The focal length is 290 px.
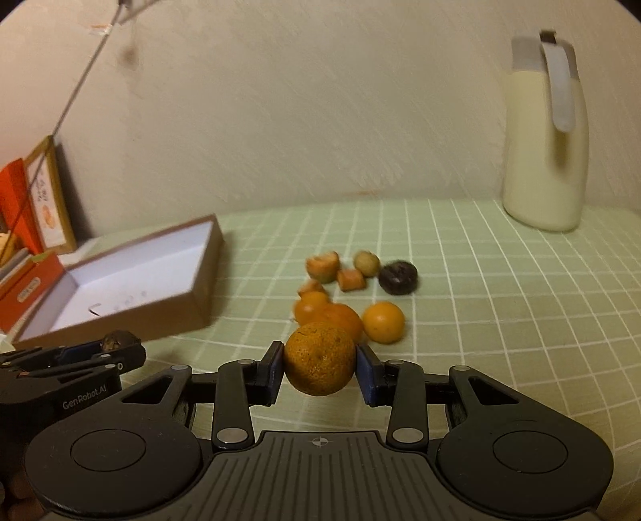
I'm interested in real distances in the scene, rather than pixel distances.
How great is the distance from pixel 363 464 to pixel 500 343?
21.2 centimetres

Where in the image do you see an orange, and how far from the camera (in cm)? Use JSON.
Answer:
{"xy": [319, 359], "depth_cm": 12.0}

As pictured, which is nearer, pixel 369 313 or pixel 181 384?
pixel 181 384

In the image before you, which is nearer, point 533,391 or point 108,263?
point 533,391

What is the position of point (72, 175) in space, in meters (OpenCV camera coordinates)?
(-0.694, -0.281, 0.590)

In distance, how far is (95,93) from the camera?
447mm

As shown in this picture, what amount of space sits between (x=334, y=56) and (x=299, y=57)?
0.06 metres

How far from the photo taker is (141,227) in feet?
2.11

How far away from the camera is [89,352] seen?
0.593 feet

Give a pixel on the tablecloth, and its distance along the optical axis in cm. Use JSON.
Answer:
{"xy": [501, 321], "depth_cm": 22.8}

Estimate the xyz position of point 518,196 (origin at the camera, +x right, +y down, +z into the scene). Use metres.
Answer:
(0.274, -0.111, 0.340)

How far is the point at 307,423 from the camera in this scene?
18.7 centimetres

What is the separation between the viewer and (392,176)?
477mm

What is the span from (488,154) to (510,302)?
0.978 feet

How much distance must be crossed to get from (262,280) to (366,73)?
0.35 m

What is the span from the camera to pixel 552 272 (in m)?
0.26

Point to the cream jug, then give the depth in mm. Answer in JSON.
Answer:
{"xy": [545, 136], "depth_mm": 260}

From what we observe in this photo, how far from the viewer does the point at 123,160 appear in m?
0.55

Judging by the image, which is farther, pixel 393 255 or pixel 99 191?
pixel 99 191

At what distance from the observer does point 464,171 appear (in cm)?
44.0
